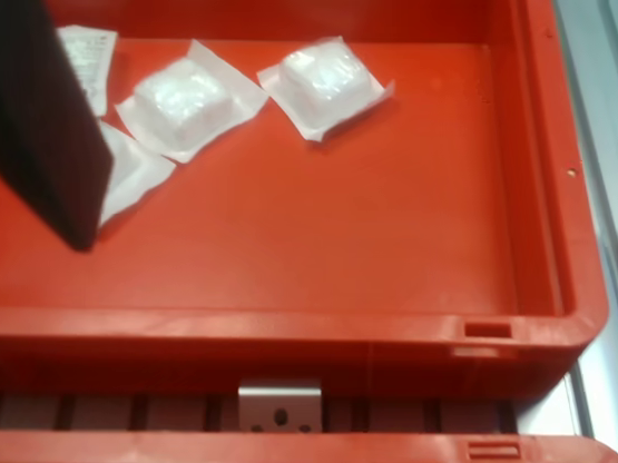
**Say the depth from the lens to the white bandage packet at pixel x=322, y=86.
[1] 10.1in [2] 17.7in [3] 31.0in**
[2]

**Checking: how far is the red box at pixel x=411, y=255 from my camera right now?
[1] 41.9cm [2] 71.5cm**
[1]

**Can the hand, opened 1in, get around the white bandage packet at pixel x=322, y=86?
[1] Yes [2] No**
[2]

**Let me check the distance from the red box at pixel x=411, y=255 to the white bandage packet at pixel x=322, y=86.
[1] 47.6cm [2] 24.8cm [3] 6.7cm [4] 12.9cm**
[4]

